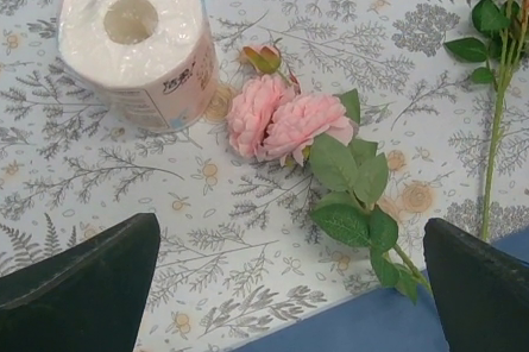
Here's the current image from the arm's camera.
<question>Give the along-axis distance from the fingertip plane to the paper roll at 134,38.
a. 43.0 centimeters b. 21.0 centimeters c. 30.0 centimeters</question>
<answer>b</answer>
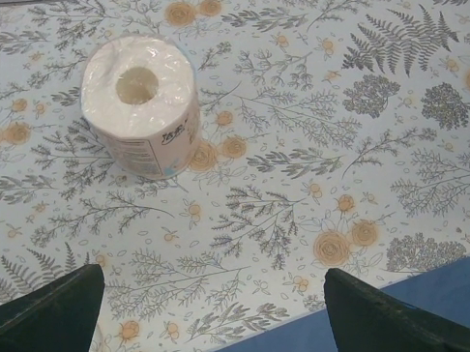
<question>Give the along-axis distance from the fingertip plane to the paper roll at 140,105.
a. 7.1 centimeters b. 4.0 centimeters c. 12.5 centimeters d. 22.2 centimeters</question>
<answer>d</answer>
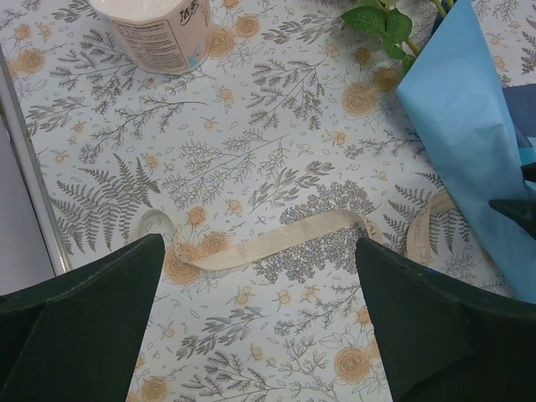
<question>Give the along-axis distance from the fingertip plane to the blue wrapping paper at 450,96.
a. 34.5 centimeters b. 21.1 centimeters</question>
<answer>b</answer>
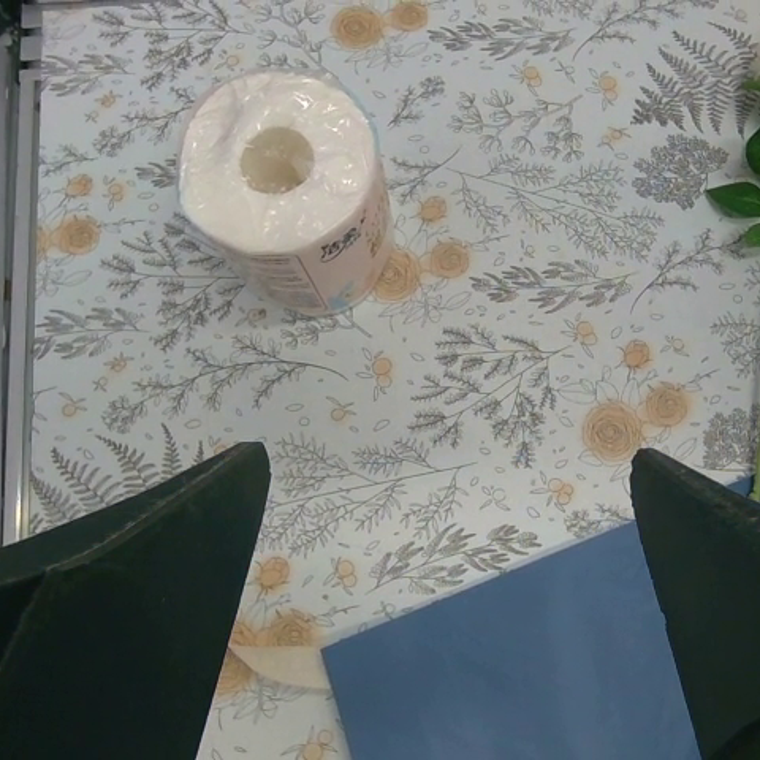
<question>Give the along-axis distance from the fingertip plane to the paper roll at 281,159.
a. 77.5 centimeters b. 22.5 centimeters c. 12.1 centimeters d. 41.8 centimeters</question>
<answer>b</answer>
